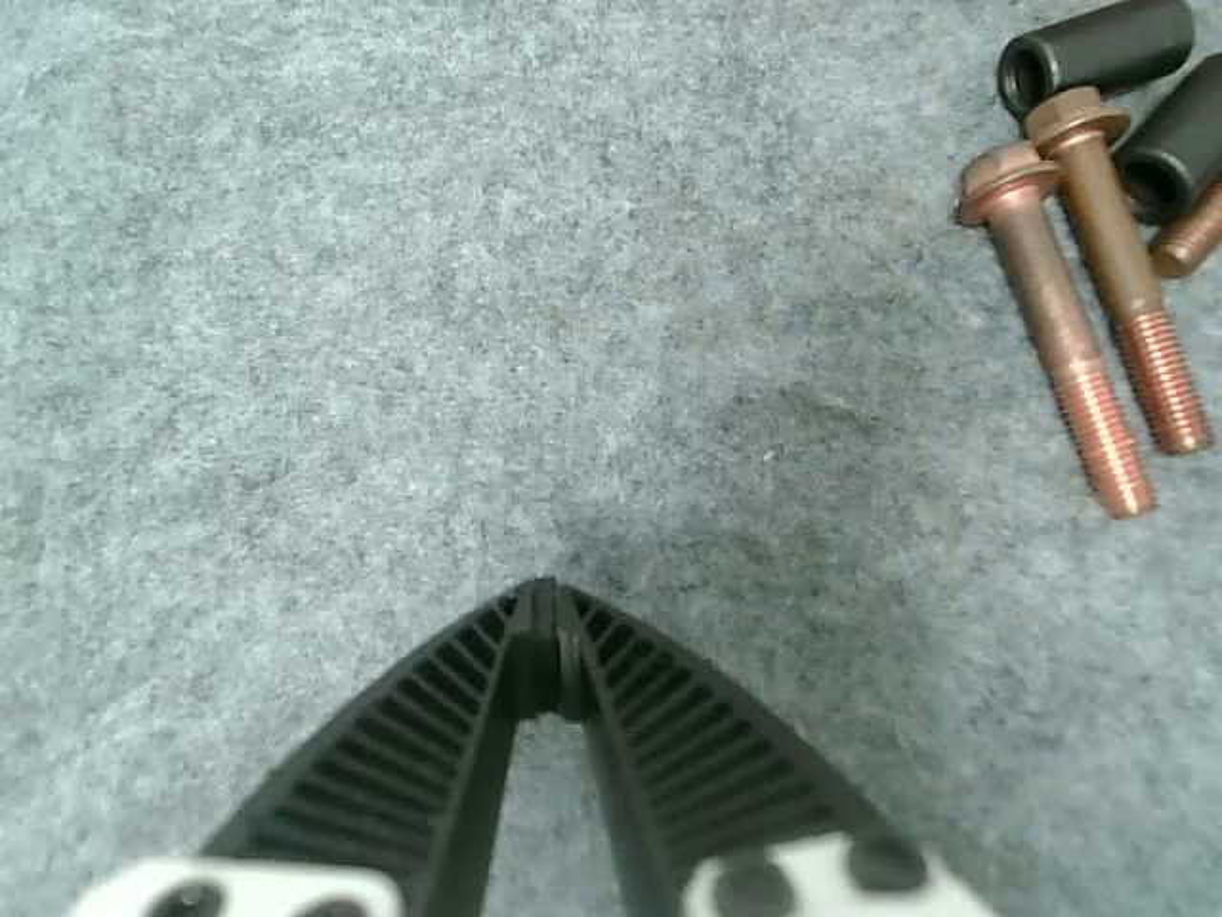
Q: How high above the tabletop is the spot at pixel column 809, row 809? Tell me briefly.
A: Its height is 2.8 in.
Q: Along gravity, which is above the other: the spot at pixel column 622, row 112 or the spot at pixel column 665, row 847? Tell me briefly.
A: The spot at pixel column 665, row 847 is higher.
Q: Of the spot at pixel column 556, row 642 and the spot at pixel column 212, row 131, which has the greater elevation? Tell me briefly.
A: It's the spot at pixel column 556, row 642.
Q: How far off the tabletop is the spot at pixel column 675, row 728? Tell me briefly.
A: Its height is 2.3 in.
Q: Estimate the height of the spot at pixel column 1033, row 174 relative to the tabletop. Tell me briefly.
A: Its height is 0.6 in.
